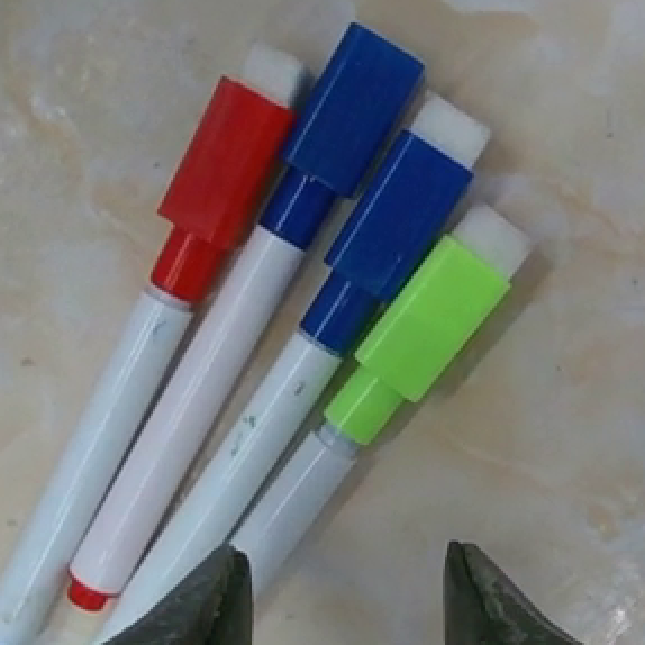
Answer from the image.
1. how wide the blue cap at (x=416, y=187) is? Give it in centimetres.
It measures about 1.2 centimetres.
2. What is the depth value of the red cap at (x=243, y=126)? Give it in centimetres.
Maybe 14.5 centimetres.
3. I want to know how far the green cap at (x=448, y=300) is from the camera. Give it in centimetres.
Roughly 14.9 centimetres.
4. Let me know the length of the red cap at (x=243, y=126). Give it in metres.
I'd say 0.034 metres.
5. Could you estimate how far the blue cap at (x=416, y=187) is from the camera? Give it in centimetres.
The blue cap at (x=416, y=187) sits about 14.6 centimetres away.
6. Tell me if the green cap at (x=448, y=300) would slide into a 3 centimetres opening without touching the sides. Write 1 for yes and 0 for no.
1
